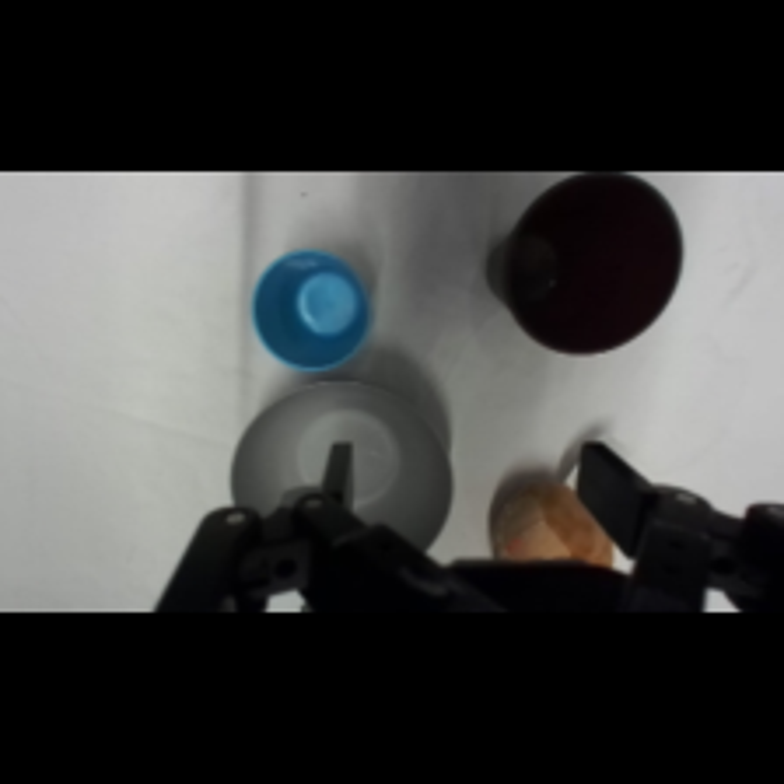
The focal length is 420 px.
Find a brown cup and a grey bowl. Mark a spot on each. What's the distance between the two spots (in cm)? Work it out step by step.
Brown cup: pixel (596, 260), depth ≈ 29.1 cm
Grey bowl: pixel (400, 470), depth ≈ 38.7 cm
Offset in the image plane ≈ 20.9 cm
Depth offset = 38.7 - 29.1 = 9.6 cm
Straight-line distance = √(offset in the image plane² + depth offset²) = √(20.9² + 9.6²) = 23.0 cm
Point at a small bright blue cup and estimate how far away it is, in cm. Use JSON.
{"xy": [313, 313], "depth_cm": 35.8}
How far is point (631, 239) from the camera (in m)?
0.250
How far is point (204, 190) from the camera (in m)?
0.338
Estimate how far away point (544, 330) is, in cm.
26.4
